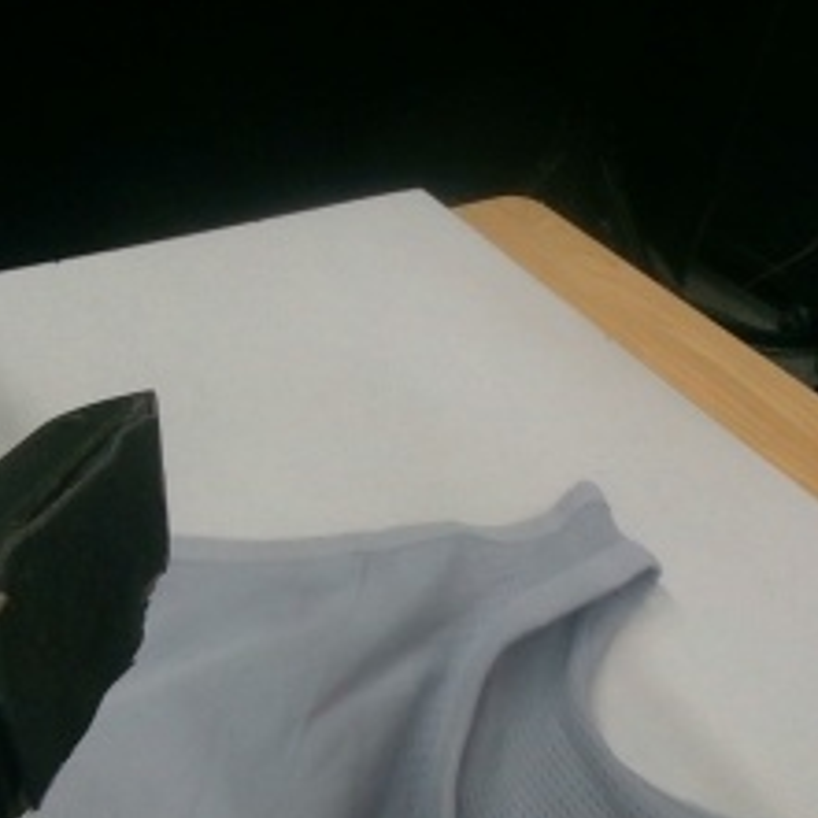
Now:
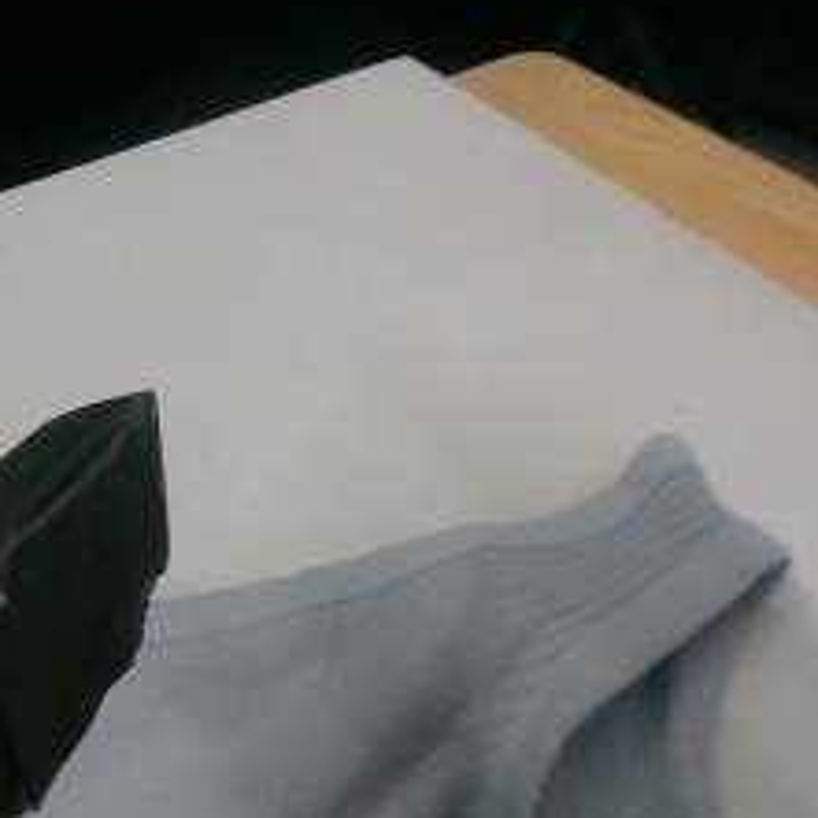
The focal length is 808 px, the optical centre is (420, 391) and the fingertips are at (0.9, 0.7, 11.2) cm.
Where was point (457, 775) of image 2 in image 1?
[432, 668]
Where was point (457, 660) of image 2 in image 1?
[440, 596]
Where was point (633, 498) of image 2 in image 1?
[561, 519]
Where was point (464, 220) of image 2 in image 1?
[456, 320]
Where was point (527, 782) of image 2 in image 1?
[478, 672]
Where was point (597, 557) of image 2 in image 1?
[535, 549]
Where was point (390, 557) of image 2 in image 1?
[399, 533]
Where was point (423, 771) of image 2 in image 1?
[412, 660]
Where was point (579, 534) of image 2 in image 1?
[524, 537]
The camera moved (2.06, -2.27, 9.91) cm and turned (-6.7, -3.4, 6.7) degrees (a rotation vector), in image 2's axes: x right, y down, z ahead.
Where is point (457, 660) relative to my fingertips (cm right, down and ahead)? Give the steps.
Same point in image 1: (440, 596)
Lens distortion: small
Corrected for the turn = (440, 596) rotated by (6.7, 3.4, -6.7) degrees = (505, 492)
Disparity in y = 492 - 660 = -168 px
Pixels from centre = 492 - 391 = 101 px
Depth = (focal length * move down - pixels from centre * move ahead) / disparity = (808 * (-2.27) - 101 * 9.91) / (-168) = (-1834.16 - 1000.91) / (-168) = -2835.07 / (-168) = 16.9 cm
Right of the camera = (x - centre x) * depth / focal length = (457 - 420) * 16.9 / 808 = 0.8 cm
Down from the camera = (y - centre y) * depth / focal length = (660 - 391) * 16.9 / 808 = 5.6 cm
Offset = (right, down, depth) - fingertips = (0.8, 5.6, 16.9) - (0.9, 0.7, 11.2) = (-0.1, 4.9, 5.7) cm
Between the fingers? no
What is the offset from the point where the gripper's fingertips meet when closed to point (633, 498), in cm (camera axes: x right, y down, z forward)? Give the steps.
Same point in image 1: (561, 519)
Lens distortion: small
Corrected for the turn = (561, 519) rotated by (6.7, 3.4, -6.7) degrees = (618, 405)
Disparity in y = 405 - 498 = -93 px
Pixels from centre = 405 - 391 = 14 px
Depth = (focal length * move down - pixels from centre * move ahead) / disparity = (808 * (-2.27) - 14 * 9.91) / (-93) = (-1834.16 - 138.74) / (-93) = -1972.9 / (-93) = 21.2 cm
Right of the camera = (x - centre x) * depth / focal length = (633 - 420) * 21.2 / 808 = 5.6 cm
Down from the camera = (y - centre y) * depth / focal length = (498 - 391) * 21.2 / 808 = 2.8 cm
Offset = (right, down, depth) - fingertips = (5.6, 2.8, 21.2) - (0.9, 0.7, 11.2) = (4.7, 2.1, 10.0) cm
Between the fingers? no
